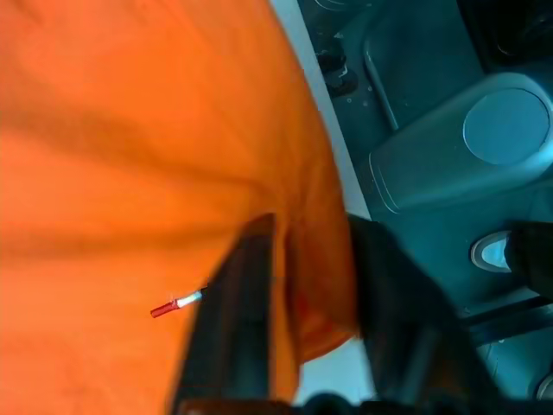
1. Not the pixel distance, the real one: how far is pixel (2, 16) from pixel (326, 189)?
Approx. 152 millimeters
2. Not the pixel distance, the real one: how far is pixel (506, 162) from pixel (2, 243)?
Approx. 311 millimeters
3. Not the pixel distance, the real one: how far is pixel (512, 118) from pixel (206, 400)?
Approx. 275 millimeters
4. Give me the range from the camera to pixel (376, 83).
Approx. 822 millimeters
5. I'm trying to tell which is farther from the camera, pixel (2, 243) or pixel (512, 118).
Pixel (512, 118)
